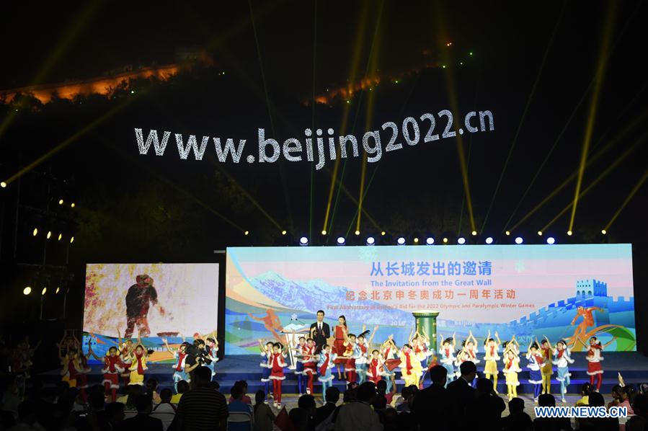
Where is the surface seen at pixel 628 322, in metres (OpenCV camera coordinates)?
(6.67, 2.34, 14.12)

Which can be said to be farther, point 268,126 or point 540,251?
point 268,126

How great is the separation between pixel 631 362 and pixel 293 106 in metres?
12.6

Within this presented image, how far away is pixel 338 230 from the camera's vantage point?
19172mm

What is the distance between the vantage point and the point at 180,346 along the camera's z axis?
38.5 feet

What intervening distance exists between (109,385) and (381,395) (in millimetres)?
6880

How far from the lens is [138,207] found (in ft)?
60.5

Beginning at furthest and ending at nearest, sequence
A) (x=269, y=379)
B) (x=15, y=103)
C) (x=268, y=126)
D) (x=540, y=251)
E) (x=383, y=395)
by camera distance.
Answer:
(x=268, y=126), (x=15, y=103), (x=540, y=251), (x=269, y=379), (x=383, y=395)

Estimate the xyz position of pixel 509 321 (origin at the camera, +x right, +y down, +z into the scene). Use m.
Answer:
(4.06, 2.33, 14.17)

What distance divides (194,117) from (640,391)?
16178 millimetres

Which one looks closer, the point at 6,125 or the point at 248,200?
the point at 6,125

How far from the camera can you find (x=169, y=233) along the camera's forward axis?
18500 mm

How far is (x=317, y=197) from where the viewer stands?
2016cm

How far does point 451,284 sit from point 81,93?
12325mm

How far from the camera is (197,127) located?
818 inches

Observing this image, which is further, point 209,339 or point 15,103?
point 15,103

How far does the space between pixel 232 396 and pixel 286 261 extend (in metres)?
8.97

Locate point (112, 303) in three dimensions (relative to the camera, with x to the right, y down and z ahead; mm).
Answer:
(-4731, 1962, 14469)

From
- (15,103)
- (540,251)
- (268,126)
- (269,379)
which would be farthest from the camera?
(268,126)

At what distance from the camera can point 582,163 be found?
736 inches

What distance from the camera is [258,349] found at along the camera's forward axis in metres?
14.5

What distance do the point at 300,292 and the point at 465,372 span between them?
9.93m

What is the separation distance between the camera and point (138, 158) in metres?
19.5
